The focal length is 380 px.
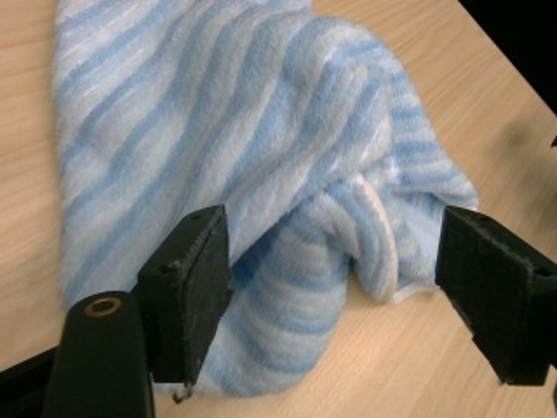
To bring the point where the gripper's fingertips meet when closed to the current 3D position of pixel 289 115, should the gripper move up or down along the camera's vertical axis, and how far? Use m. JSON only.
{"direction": "up", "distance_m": 0.046}

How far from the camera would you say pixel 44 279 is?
0.153m

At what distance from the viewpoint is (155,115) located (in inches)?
6.85

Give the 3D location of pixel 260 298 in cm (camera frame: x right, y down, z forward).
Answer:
(-0.7, 3.5, 14.8)

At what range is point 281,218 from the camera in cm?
13.9

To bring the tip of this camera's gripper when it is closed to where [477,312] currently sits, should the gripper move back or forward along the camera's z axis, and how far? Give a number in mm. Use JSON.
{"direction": "back", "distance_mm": 31}

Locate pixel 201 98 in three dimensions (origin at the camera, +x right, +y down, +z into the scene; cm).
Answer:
(-3.5, -5.0, 17.2)

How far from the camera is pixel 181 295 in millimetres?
71

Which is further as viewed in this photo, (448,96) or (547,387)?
(448,96)

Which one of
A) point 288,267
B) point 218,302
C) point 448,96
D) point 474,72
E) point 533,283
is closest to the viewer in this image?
point 533,283

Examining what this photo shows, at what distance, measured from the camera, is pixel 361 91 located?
146mm

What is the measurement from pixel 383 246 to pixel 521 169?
236 mm

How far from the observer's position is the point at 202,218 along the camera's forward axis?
9.3 centimetres

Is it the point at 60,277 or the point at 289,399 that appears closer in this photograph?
the point at 60,277

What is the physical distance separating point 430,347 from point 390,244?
3.87 inches

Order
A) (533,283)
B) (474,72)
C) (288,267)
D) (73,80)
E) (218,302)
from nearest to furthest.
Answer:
(533,283) < (218,302) < (288,267) < (73,80) < (474,72)

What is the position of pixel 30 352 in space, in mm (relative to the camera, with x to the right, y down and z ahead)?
(-91, 53, 143)

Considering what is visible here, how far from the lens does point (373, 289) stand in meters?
0.173

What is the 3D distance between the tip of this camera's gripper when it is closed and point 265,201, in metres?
0.028

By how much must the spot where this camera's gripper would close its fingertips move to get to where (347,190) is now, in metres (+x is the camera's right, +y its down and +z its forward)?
(0.009, -0.014, 0.024)

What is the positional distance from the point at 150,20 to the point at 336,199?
0.457 ft

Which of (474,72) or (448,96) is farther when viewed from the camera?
(474,72)

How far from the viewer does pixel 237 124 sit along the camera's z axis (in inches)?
6.21

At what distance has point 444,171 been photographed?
207 mm

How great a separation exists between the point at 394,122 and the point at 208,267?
0.150 m

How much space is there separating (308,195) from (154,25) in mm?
130

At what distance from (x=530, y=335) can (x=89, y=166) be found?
0.534ft
